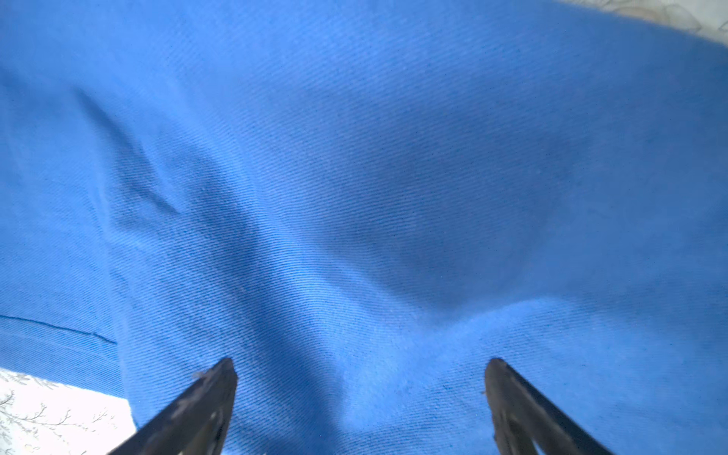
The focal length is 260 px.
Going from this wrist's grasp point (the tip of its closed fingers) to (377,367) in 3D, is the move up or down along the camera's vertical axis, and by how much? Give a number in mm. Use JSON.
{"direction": "down", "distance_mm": 23}

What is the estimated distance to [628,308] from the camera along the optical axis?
0.403 ft

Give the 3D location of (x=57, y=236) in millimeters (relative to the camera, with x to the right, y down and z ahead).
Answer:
(-185, 5, 156)

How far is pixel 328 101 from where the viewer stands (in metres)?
0.104

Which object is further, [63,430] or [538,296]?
[63,430]

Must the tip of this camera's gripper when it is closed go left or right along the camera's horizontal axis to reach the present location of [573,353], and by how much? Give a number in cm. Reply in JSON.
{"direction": "right", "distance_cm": 10.8}

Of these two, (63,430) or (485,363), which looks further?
(63,430)

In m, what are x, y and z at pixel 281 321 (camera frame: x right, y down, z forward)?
(-0.042, 0.046, 0.134)

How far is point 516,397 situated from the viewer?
77 millimetres

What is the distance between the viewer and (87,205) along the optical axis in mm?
143

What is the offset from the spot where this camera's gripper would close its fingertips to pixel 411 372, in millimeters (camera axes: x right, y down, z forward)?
(29, 26, 49)

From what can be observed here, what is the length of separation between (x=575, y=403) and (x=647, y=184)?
10.7 centimetres

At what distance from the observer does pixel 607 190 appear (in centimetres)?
11.3

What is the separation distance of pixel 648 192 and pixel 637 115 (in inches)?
1.22

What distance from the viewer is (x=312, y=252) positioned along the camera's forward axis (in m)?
0.131

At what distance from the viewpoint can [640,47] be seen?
0.326 feet

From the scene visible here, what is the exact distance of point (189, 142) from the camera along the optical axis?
121mm

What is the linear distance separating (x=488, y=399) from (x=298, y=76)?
135 mm

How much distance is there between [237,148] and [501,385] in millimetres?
135

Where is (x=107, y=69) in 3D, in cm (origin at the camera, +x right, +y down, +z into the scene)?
(-11.2, -6.5, 11.3)

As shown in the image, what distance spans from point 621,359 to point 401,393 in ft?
0.365

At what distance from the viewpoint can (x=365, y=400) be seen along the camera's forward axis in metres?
0.148

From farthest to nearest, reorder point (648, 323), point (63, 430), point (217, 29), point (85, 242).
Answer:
1. point (63, 430)
2. point (85, 242)
3. point (648, 323)
4. point (217, 29)

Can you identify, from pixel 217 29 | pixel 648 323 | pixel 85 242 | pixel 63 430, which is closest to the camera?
pixel 217 29

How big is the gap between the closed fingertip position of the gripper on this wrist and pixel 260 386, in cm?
6.0

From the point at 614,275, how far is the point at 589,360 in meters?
0.042

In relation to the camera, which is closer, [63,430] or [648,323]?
[648,323]
